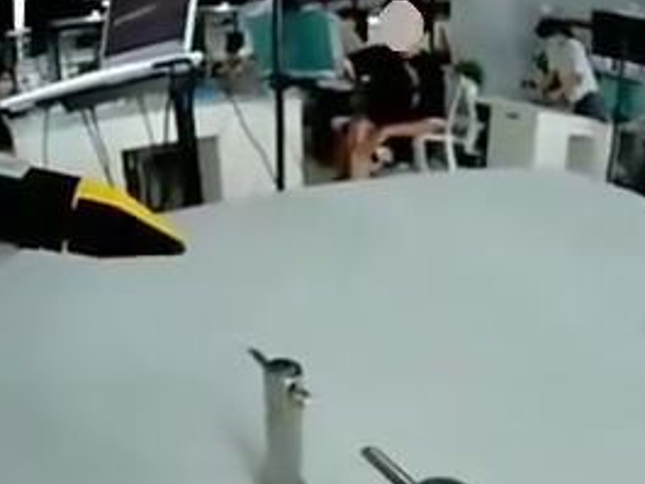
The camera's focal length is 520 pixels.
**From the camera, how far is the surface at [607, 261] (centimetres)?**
47.6 centimetres.

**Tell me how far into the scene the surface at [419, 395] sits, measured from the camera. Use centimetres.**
25.6 centimetres.

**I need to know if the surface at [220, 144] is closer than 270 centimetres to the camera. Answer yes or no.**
Yes.

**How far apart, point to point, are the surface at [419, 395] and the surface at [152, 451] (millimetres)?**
138 millimetres.

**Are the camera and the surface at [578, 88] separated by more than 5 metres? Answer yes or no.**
No.

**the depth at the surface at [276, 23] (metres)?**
1.687 metres.

